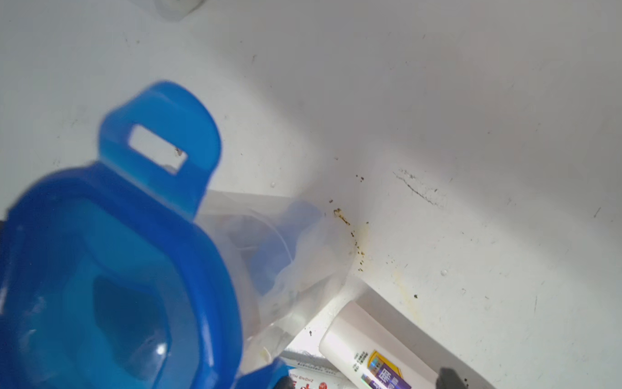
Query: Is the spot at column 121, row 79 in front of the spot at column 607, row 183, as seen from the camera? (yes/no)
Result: no
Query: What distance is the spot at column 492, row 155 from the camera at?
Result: 17.9cm
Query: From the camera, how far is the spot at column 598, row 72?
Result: 16.1cm
